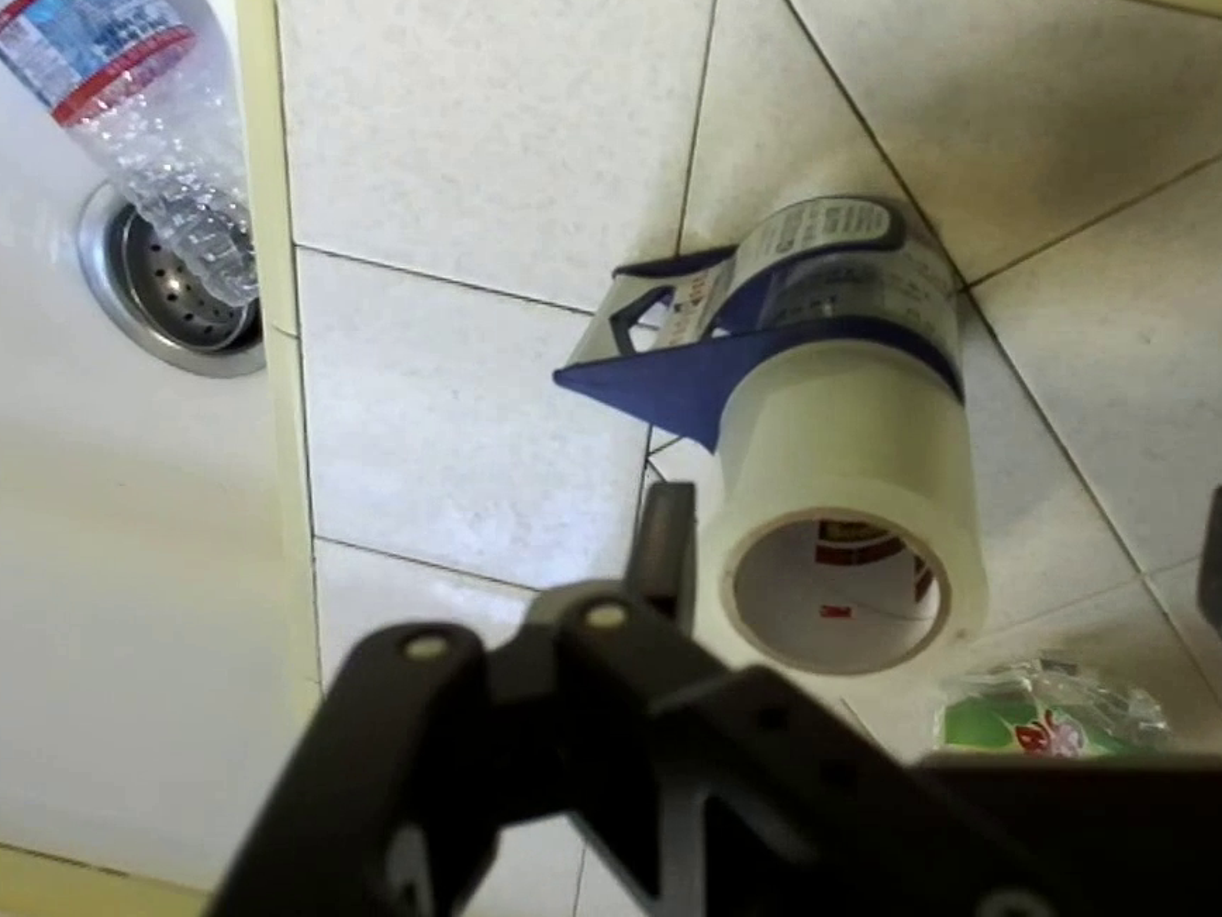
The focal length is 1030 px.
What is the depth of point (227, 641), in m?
0.58
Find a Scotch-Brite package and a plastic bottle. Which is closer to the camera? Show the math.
Scotch-Brite package: pixel (1035, 707), depth ≈ 32.1 cm
Plastic bottle: pixel (72, 13), depth ≈ 39.9 cm
Compare the depths: 32.1 < 39.9
Closer: Scotch-Brite package
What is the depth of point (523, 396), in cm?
31.1
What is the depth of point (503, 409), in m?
0.32
